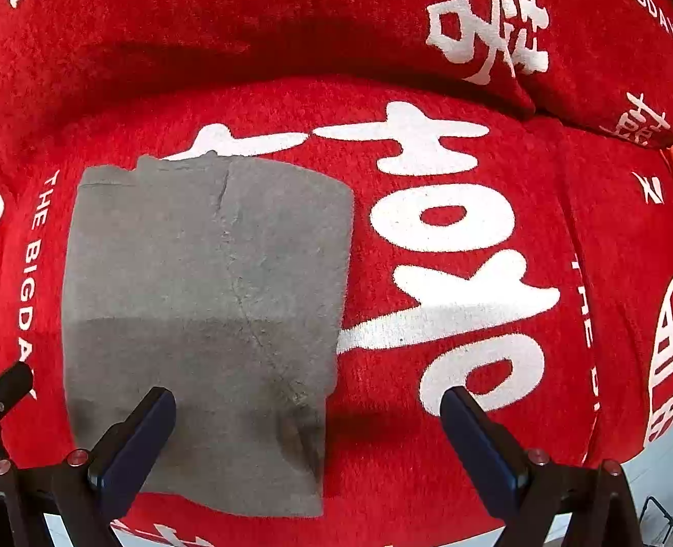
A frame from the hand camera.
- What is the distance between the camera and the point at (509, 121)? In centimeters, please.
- Depth: 31.8 cm.
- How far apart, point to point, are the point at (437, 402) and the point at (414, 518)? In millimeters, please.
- It comes to 110 mm.
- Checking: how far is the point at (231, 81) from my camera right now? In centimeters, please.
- Somewhere near 28.8 cm.
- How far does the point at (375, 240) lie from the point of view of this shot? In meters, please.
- 0.250 m or so.
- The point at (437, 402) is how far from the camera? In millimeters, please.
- Approximately 218 mm.
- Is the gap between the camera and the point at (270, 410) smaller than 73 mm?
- no
